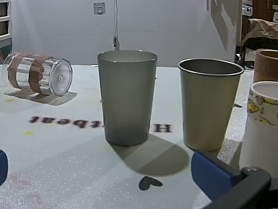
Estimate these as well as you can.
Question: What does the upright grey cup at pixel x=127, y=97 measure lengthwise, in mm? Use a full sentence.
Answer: Measured end to end, the upright grey cup at pixel x=127, y=97 is approximately 129 millimeters.

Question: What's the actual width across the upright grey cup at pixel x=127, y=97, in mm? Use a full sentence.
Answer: The upright grey cup at pixel x=127, y=97 is approximately 66 millimeters in width.

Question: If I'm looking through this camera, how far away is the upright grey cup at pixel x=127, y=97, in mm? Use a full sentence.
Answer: The distance between the lens and the upright grey cup at pixel x=127, y=97 is 345 millimeters.

